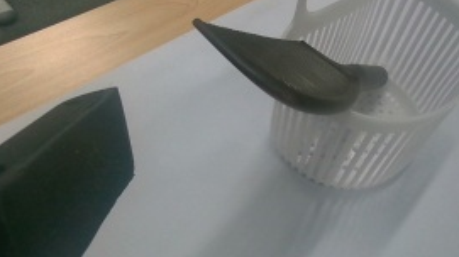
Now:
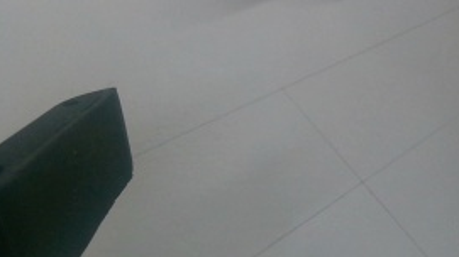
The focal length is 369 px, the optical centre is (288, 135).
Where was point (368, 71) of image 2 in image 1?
out of view
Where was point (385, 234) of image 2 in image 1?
out of view
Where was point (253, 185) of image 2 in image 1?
out of view
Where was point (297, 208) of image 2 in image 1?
out of view
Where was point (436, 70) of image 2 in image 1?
out of view
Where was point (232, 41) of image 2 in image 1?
out of view
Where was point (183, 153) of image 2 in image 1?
out of view
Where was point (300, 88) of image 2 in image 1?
out of view
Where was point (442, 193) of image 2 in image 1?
out of view
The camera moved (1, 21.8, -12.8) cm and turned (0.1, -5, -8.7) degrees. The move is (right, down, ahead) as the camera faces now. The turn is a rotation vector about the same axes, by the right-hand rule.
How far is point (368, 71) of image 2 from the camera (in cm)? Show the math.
Match in image 1: out of view, so can't triangulate
Depth ≈ 30.6 cm
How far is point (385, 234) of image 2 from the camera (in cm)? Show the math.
Match in image 1: out of view, so can't triangulate
Depth ≈ 22.9 cm
